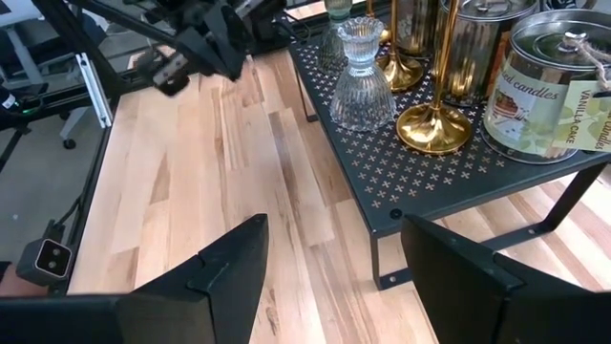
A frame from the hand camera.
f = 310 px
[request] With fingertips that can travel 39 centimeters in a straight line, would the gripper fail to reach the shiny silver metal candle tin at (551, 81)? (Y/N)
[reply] N
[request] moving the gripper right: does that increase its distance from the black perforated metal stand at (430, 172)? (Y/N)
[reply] N
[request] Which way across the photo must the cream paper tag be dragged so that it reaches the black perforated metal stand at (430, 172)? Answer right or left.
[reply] left
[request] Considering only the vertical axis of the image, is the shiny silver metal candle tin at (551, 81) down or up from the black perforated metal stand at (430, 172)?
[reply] up
